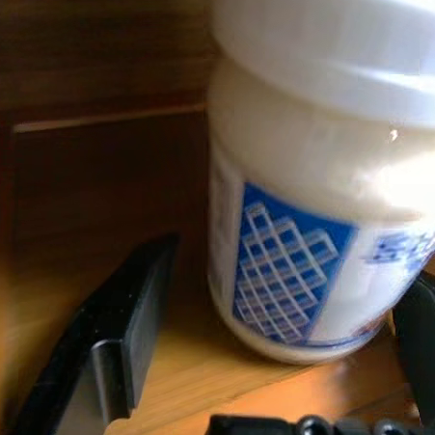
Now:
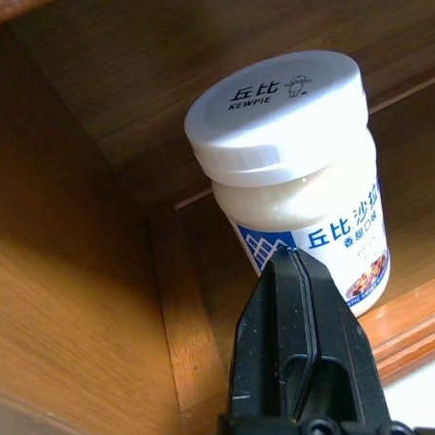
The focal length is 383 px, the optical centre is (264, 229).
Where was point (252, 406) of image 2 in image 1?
on the gripper
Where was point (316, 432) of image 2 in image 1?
on the gripper
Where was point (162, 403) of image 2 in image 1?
out of view
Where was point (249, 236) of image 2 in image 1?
moved
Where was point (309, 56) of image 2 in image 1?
out of view
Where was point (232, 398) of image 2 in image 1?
on the gripper
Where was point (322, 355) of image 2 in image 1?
on the gripper
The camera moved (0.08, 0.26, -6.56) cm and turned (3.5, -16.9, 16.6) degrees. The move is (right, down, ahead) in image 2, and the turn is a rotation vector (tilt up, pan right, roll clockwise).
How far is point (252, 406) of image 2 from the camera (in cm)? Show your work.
Match in image 1: it moves with the camera, so can't triangulate
Depth by eye ≈ 6.4 cm
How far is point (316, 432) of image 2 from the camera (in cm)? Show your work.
Match in image 1: it moves with the camera, so can't triangulate
Depth by eye ≈ 5.9 cm
